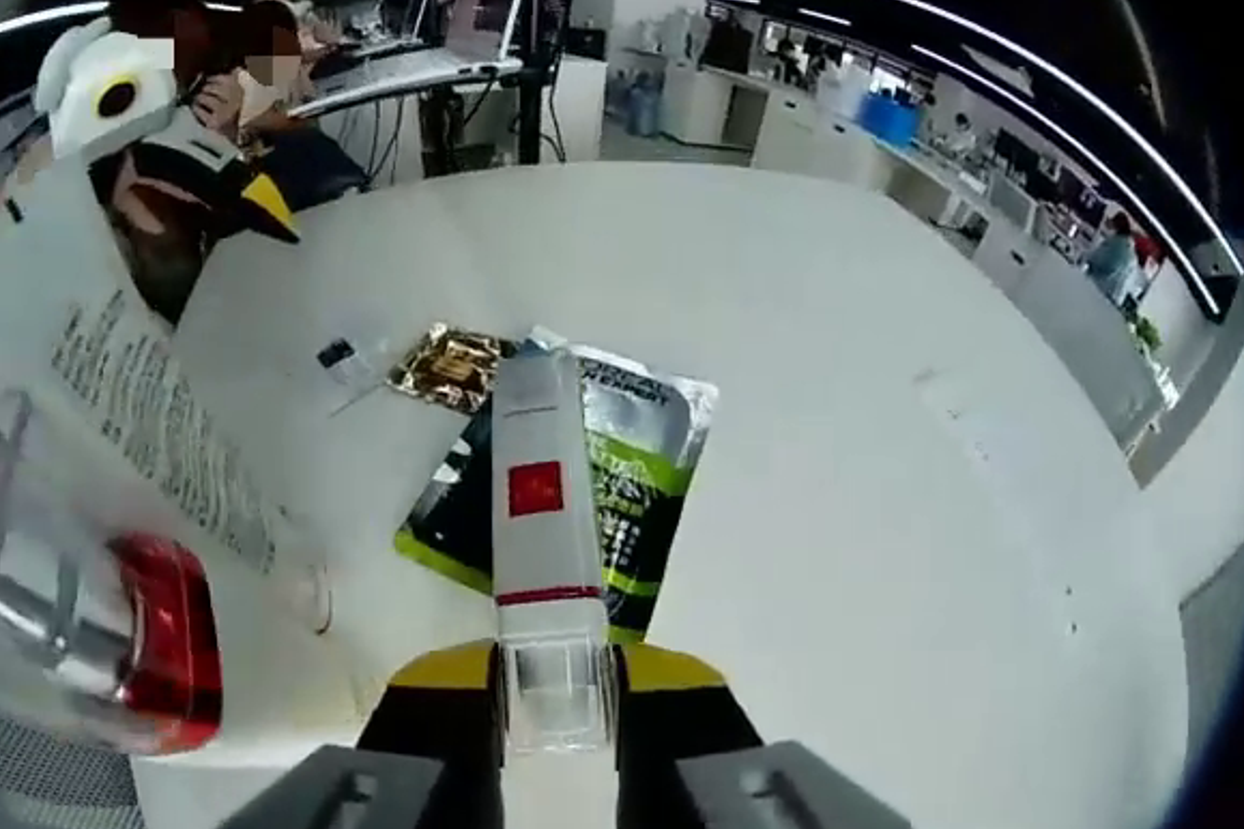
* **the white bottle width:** 0.027 m
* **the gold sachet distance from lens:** 0.256 m
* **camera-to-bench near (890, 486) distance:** 0.223 m
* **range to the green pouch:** 0.209 m
